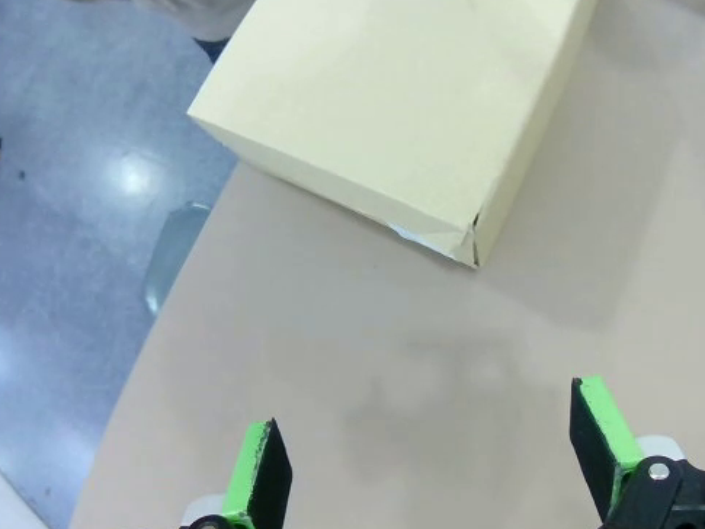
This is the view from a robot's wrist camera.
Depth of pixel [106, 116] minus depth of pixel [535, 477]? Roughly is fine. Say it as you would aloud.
One hundred thirty-eight centimetres.
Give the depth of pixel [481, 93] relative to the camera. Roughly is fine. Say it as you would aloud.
Thirty centimetres.
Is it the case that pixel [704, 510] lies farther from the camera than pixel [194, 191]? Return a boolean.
False
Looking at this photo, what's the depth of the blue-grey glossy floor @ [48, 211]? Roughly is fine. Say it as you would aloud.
One hundred seventy-four centimetres.
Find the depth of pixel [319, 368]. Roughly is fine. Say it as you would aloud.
Forty-two centimetres.
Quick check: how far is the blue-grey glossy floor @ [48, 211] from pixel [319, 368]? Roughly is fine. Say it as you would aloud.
One hundred seventy-five centimetres.
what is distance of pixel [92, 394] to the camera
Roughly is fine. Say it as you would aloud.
One hundred fifty-four centimetres.
